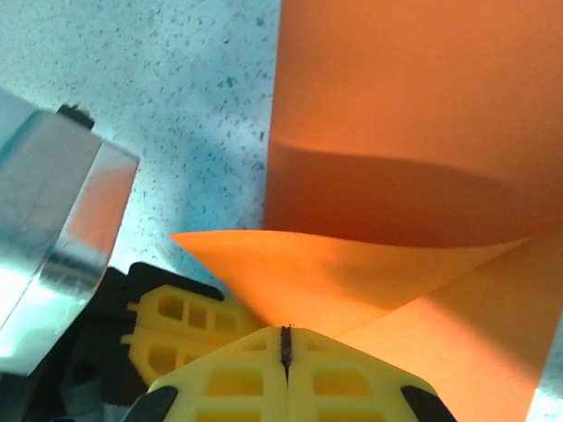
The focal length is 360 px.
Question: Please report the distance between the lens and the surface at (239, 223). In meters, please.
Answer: It's 0.158 m away.

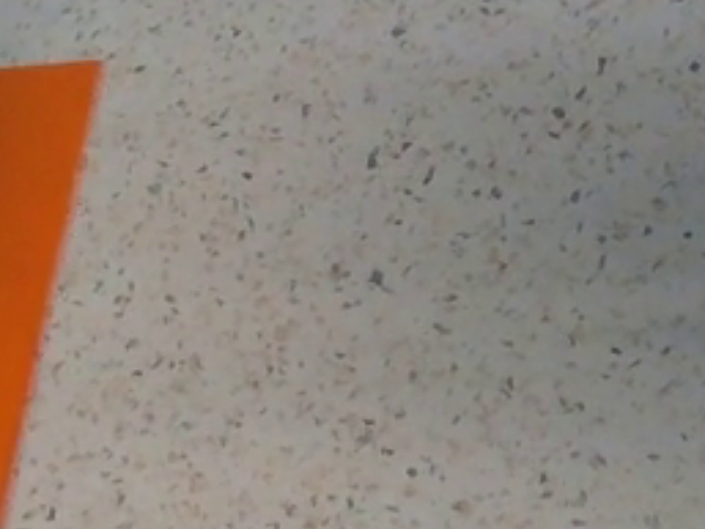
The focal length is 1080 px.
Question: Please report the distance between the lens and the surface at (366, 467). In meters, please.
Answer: It's 0.246 m away.

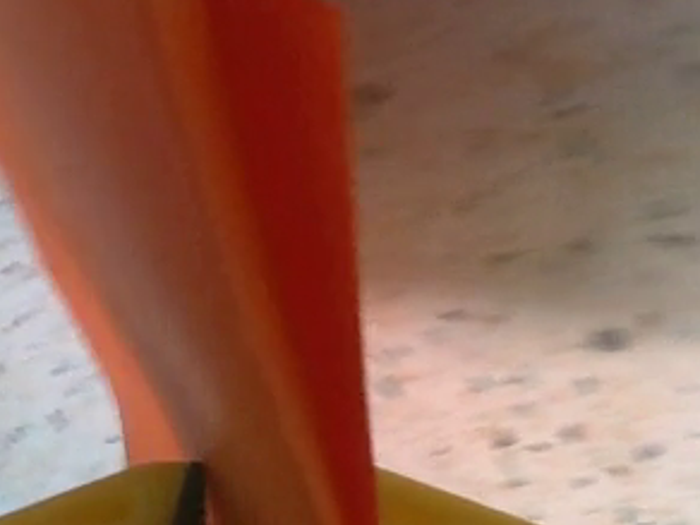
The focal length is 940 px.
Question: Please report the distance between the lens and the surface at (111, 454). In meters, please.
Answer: It's 0.167 m away.

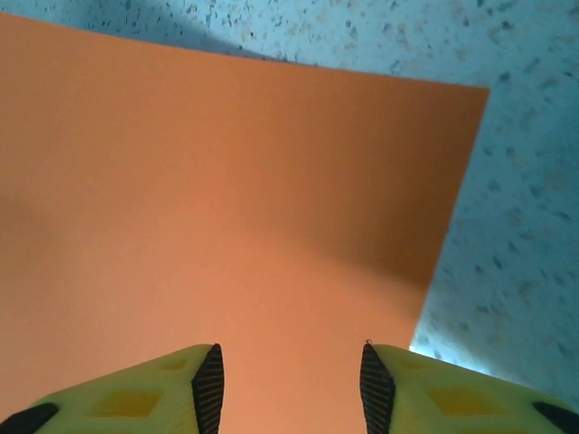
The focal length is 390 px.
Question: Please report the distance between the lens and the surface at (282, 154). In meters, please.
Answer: It's 0.121 m away.

